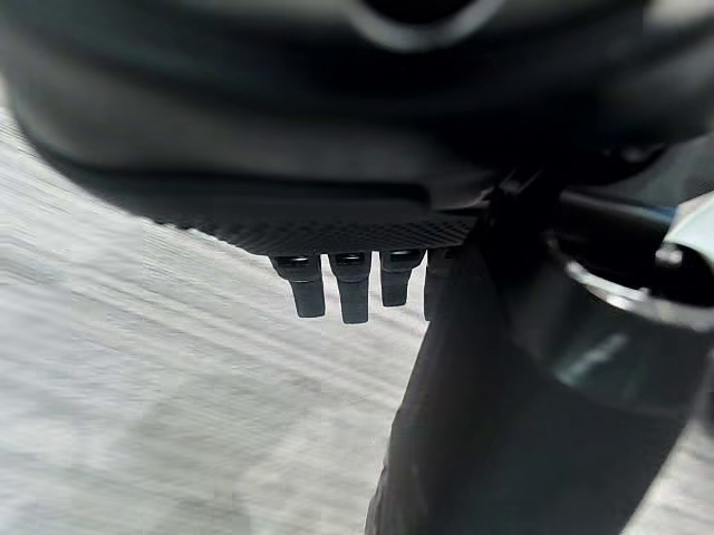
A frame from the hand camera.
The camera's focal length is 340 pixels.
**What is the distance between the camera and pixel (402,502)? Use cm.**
About 7.5cm

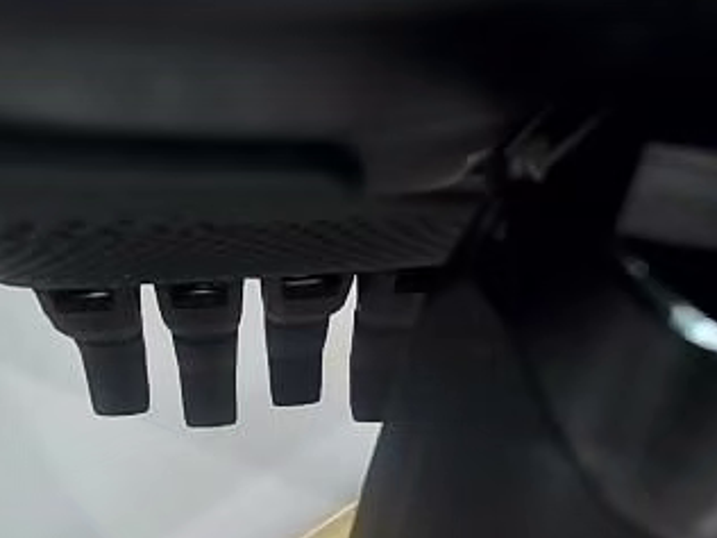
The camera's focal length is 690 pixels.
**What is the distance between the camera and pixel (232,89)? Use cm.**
About 5.5cm

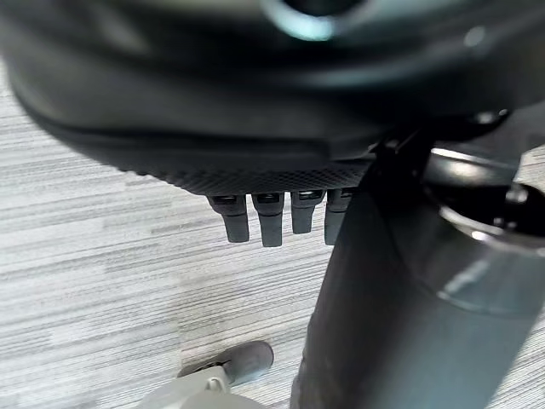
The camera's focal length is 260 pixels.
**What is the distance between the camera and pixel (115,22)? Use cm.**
About 4.1cm

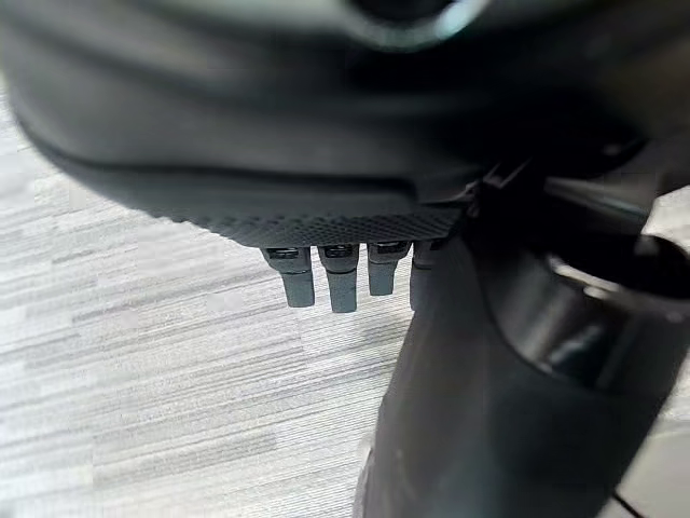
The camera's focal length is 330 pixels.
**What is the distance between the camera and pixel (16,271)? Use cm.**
About 64.8cm

